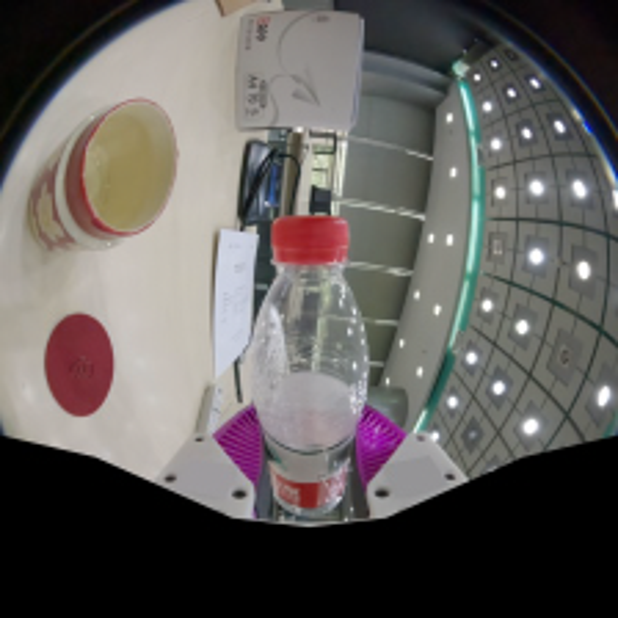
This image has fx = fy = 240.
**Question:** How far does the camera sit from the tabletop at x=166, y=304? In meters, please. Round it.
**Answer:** 0.27

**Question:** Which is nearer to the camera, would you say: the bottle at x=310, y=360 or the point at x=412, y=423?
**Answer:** bottle at x=310, y=360

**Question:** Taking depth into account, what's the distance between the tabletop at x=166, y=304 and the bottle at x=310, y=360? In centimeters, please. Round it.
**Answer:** 26

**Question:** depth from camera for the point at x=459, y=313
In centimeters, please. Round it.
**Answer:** 315

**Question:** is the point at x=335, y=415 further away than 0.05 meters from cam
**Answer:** Yes.

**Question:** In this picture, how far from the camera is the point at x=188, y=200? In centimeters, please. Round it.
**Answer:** 28

